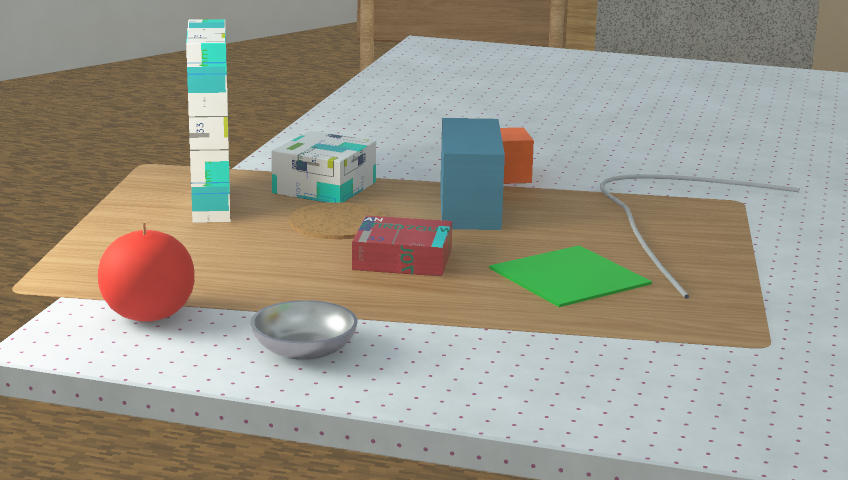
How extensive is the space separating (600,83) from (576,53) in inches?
6.62

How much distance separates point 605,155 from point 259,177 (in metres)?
0.395

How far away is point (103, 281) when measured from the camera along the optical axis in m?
1.231

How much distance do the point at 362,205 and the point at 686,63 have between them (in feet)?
2.538

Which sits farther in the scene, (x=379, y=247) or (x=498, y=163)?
(x=498, y=163)

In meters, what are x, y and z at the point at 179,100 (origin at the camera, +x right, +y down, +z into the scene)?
(-0.752, -0.429, 4.672)

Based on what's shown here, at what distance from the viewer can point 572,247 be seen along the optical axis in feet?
4.698

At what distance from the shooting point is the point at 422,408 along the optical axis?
1.121m

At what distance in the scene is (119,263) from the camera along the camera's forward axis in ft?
4.005

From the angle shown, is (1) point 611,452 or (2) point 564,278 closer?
(1) point 611,452

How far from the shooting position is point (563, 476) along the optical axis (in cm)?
107.6

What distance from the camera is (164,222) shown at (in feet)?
4.861

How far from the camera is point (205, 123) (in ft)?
4.749

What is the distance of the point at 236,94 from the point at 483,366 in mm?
3657

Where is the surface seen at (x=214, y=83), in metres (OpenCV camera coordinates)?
(-0.198, -0.148, 1.435)

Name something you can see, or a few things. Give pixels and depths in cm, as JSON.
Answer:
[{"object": "coaster", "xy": [331, 219], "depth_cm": 148.8}]

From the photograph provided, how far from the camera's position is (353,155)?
154.9 cm

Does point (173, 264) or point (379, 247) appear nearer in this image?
point (173, 264)
